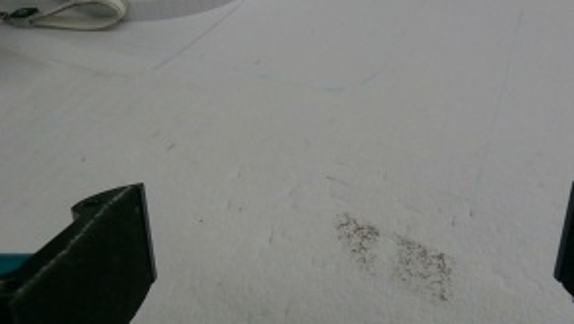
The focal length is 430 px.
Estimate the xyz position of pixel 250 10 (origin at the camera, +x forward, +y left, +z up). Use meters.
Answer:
(0.331, 0.027, 0.115)

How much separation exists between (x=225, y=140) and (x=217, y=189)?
35 mm

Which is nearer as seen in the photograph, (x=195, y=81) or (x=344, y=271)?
(x=344, y=271)

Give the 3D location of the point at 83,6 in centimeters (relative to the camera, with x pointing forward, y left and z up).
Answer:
(33.3, 15.3, 11.7)

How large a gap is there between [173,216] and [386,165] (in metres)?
0.102

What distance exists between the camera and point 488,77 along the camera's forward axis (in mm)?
253

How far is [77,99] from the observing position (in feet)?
0.852

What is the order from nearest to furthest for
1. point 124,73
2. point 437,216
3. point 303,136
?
point 437,216
point 303,136
point 124,73

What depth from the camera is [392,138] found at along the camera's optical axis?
0.218 meters

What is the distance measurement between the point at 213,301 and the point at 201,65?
0.548 ft

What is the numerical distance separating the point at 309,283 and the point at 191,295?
0.045 meters

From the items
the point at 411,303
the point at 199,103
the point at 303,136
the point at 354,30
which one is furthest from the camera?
the point at 354,30

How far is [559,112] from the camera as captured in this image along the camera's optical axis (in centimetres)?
22.7

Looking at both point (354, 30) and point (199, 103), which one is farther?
point (354, 30)

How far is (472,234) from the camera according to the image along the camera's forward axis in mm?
173

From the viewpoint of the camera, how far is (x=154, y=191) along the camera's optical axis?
0.663ft

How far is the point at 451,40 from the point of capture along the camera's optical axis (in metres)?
0.285

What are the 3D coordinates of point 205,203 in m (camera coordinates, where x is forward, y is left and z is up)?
(0.195, 0.037, -0.019)

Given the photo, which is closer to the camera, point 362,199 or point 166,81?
point 362,199

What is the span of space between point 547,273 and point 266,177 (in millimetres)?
125

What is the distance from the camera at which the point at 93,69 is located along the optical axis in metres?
0.283

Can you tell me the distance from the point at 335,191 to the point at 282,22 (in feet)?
0.551

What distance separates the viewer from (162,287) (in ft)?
0.541
